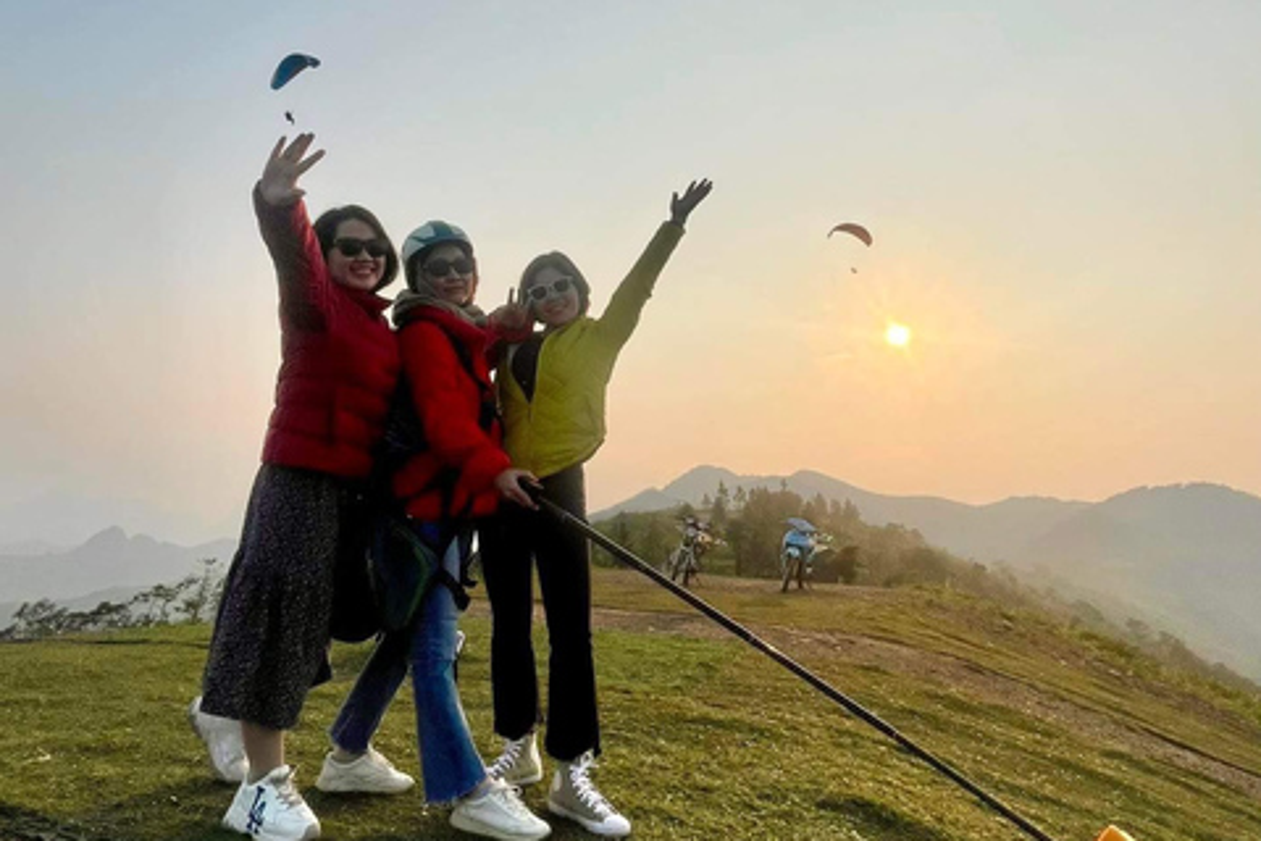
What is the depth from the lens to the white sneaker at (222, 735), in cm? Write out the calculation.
Edges: (199, 695), (240, 782)
True size across the line of sight ≈ 39.1 cm
Size in pixels = √((240 − 199)² + (782 − 695)²) = 96 px
Focal length ≈ 920 px
Distance = focal length × true size ÷ size in pixels = 920 × 39.1 ÷ 96 = 374.7 cm
